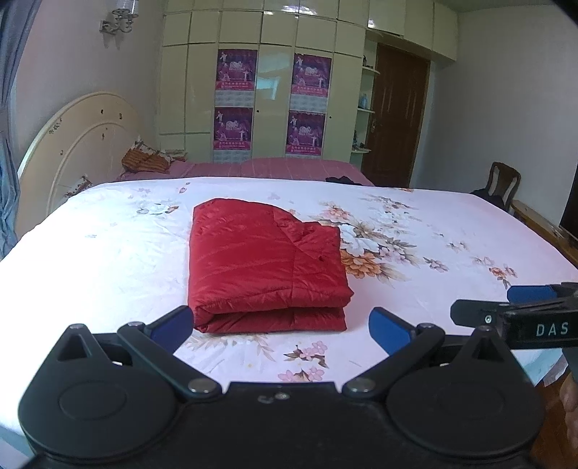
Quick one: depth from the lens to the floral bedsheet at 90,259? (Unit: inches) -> Approx. 16.9 in
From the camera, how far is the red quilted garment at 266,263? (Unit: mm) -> Approx. 370 mm
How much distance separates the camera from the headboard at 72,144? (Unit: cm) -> Approx. 91.8 cm
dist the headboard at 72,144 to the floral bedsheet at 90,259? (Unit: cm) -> Approx. 93.4 cm
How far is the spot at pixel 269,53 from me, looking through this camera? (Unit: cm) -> Approx. 200.9 cm
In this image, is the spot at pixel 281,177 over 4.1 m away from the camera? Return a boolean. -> False
